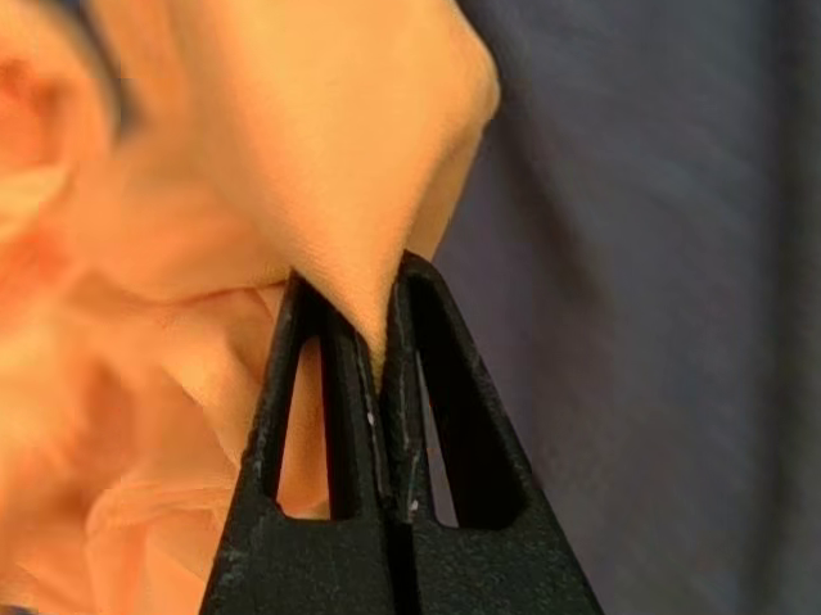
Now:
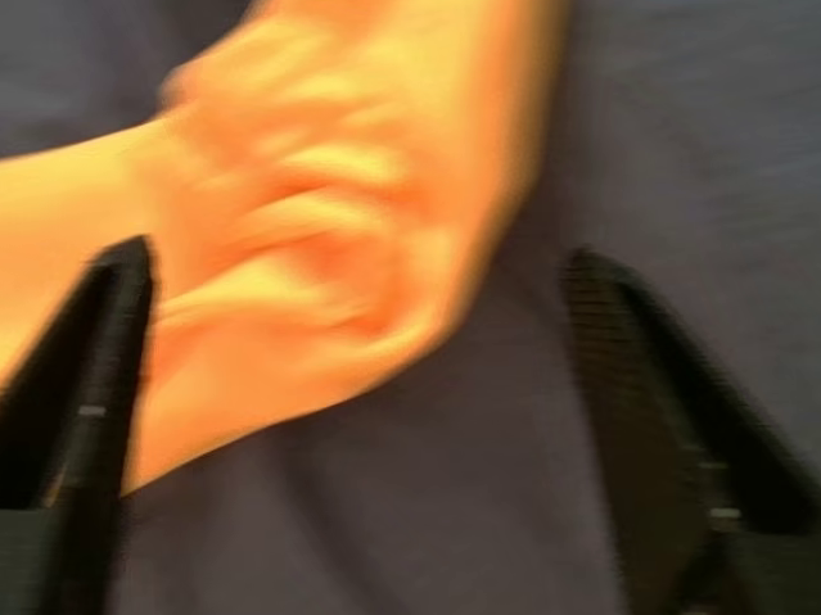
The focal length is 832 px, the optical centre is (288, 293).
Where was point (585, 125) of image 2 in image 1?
out of view
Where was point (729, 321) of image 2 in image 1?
out of view
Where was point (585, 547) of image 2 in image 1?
out of view
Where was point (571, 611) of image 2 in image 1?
out of view
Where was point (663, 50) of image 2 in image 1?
out of view
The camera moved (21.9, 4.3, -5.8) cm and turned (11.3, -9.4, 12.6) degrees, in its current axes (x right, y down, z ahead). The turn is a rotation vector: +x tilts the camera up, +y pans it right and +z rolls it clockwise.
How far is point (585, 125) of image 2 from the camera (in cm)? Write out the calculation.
Same point in image 1: out of view, so can't triangulate
Depth ≈ 22.2 cm
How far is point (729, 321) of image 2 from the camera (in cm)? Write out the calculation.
Same point in image 1: out of view, so can't triangulate
Depth ≈ 20.4 cm
